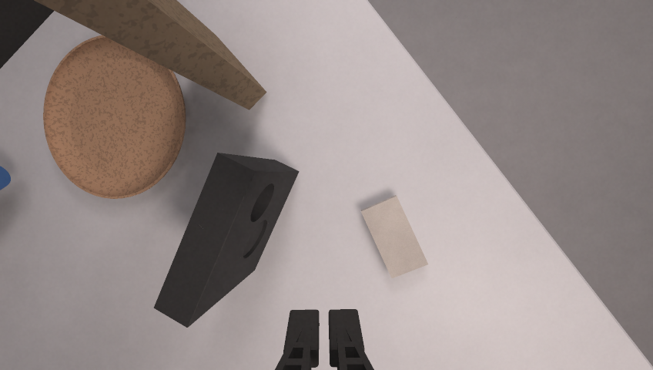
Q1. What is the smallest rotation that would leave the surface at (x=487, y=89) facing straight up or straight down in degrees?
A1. 0 deg.

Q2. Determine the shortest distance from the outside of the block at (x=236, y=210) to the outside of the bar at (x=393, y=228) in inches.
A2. 2.6 inches.

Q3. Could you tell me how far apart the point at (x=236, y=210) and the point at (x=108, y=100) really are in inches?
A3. 9.0 inches.

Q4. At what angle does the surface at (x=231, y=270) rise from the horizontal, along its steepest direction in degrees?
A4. 90 deg.

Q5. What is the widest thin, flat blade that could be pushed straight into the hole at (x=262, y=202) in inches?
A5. 1.2 inches.

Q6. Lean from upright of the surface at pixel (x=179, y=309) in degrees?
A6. 90 deg.

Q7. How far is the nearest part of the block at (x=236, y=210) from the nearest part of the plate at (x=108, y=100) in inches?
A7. 3.3 inches.

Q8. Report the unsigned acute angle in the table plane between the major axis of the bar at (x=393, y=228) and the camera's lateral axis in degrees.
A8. 65 deg.

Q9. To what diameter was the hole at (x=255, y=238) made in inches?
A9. 1.3 inches.

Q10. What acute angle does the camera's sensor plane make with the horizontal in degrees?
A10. 9 deg.

